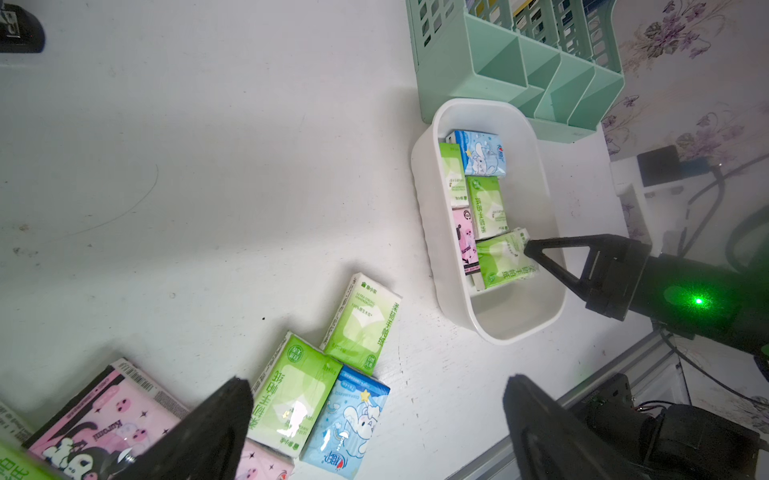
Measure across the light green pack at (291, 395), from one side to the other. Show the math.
Real size ≈ 5.6 cm
Opposite edges: (258, 379), (320, 410)
Apparent size = √((320 − 258)² + (410 − 379)²) = 69 px
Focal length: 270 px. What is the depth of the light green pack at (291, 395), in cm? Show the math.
Distance = focal length × real size / apparent size = 270 × 5.6 / 69 = 21.9 cm
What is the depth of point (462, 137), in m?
0.322
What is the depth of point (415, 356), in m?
0.298
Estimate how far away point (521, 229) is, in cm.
34.5
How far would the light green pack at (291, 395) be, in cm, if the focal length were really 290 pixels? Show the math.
Distance = focal length × real size / apparent size = 290 × 5.6 / 69 = 23.5 cm
